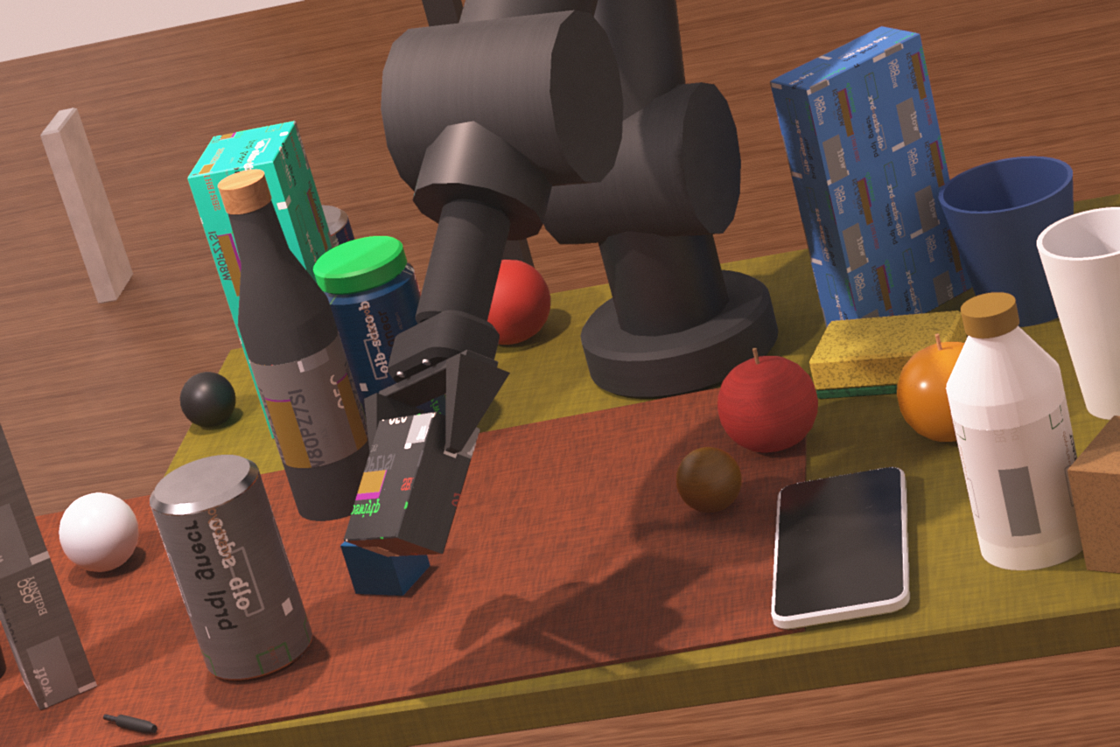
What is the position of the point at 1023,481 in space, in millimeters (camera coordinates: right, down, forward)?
(254, 59, 1565)

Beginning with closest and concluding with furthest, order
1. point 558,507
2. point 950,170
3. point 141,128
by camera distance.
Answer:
point 558,507 < point 950,170 < point 141,128

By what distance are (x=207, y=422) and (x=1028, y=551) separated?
681mm

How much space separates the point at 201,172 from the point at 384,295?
16.4 centimetres

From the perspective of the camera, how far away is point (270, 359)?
1809 mm

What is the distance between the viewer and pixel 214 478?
166.1 cm

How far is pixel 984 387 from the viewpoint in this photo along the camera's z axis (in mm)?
1550

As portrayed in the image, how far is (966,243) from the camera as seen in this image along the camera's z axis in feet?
6.068

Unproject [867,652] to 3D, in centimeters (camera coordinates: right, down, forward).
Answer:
(16.9, 15.3, 156.7)

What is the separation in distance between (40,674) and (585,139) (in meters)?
0.459

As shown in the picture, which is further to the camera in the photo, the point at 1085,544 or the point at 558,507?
the point at 558,507

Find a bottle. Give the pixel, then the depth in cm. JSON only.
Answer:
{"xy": [296, 358], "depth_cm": 180.7}

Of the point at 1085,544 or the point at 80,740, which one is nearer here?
the point at 1085,544

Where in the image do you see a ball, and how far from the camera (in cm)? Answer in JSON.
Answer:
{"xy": [99, 532], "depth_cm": 184.0}

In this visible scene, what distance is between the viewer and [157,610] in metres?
1.802

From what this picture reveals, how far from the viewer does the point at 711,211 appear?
1869 mm

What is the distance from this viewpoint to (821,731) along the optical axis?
3216mm

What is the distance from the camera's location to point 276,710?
165.0 centimetres

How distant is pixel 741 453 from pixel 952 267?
23.2 centimetres
